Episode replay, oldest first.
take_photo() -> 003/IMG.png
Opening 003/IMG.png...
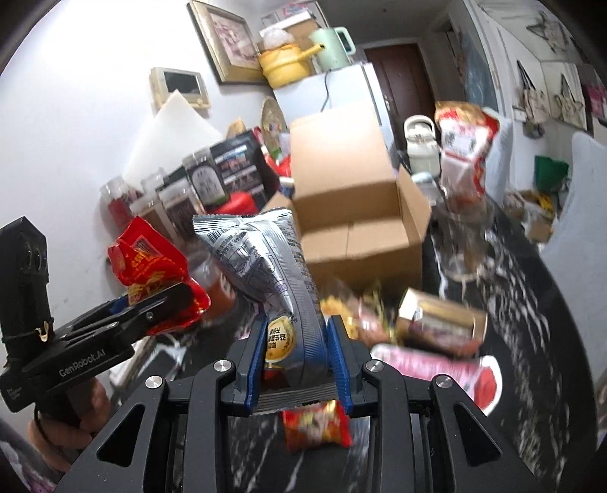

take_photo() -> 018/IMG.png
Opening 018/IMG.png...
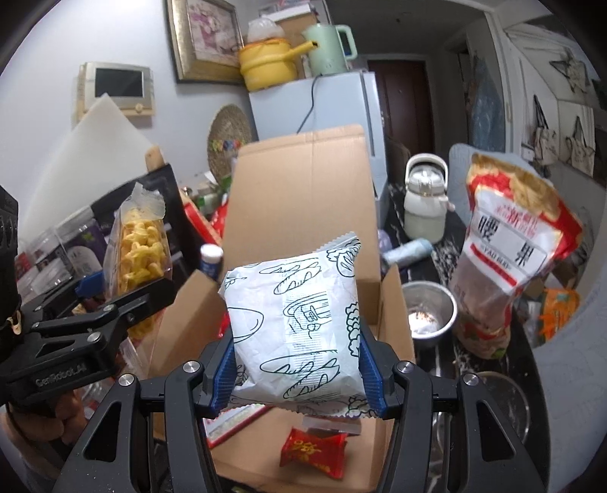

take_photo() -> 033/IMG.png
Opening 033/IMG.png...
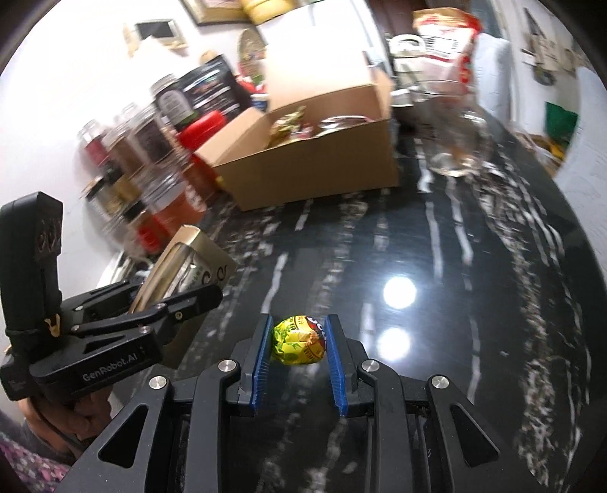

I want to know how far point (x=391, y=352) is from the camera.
146 millimetres

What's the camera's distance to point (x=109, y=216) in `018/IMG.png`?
271 millimetres

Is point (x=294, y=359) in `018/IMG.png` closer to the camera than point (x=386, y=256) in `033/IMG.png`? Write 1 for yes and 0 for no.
1

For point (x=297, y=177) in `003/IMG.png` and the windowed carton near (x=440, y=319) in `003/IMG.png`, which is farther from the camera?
point (x=297, y=177) in `003/IMG.png`

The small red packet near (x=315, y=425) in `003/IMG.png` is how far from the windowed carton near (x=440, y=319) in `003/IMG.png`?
162 millimetres

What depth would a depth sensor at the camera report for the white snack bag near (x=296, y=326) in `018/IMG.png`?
94 millimetres

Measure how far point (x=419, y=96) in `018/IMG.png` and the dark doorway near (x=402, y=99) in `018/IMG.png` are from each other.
275 millimetres

